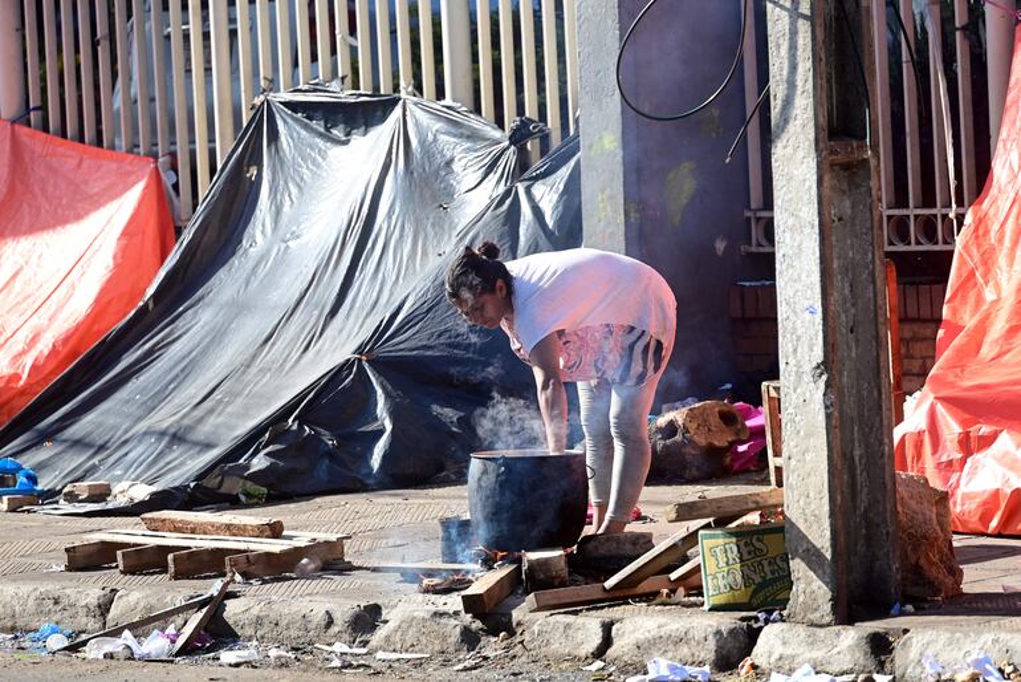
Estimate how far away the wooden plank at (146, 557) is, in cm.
1288.3
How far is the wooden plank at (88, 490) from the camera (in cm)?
1740.4
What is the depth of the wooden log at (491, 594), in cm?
1062.9
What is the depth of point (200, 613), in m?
11.274
